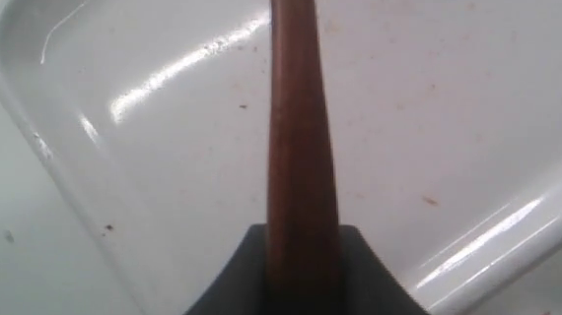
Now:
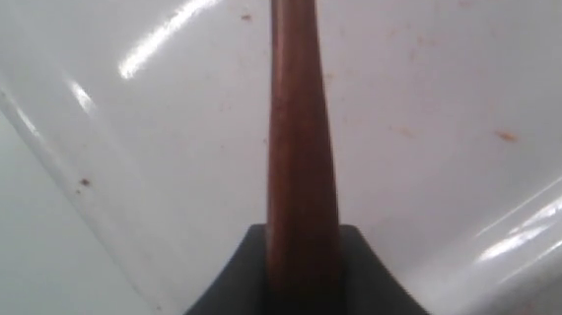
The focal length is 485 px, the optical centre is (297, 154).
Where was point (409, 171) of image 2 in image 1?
[363, 229]
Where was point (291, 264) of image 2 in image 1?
moved
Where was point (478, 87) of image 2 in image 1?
[413, 168]
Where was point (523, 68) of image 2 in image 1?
[444, 156]
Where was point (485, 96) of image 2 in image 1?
[418, 175]
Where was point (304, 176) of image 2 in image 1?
moved
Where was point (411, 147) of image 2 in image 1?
[364, 210]
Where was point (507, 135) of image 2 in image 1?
[433, 204]
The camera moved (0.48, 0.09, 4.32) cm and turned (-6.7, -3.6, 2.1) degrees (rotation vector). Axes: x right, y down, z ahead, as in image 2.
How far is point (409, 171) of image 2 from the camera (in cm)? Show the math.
In image 1: (363, 229)
Lens distortion: small
With the camera's turn undone = (363, 229) rotated by (6.7, 3.6, -2.1) degrees = (395, 169)
Shift in x = 395 - 409 = -14 px
Pixels from centre = 395 - 297 = 98 px
Depth = (focal length * move right - pixels from centre * move ahead) / shift = (485 * 0.48 - 98 * 4.32) / (-14) = (232.8 - 423.36) / (-14) = -190.56 / (-14) = 13.6 cm
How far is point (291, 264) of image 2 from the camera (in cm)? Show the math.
In image 1: it moved, so can't triangulate
Depth by eye ~ 9.9 cm
